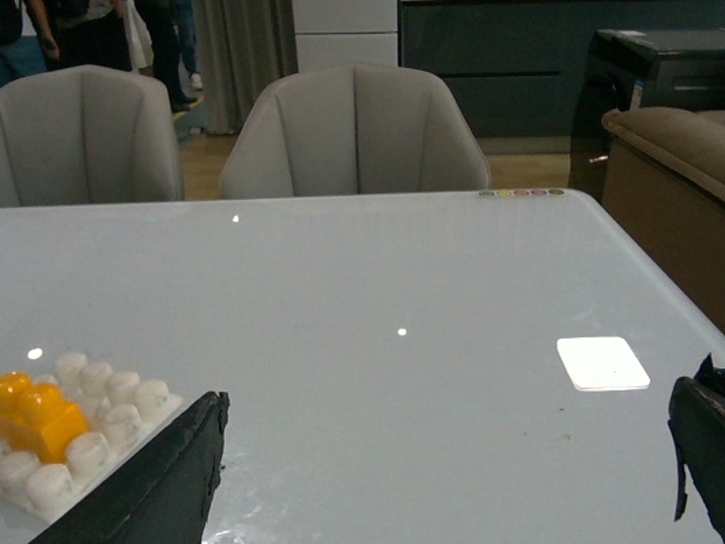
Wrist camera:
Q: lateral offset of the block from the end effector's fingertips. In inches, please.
10.0 inches to the left
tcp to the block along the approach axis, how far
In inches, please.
8.0 inches
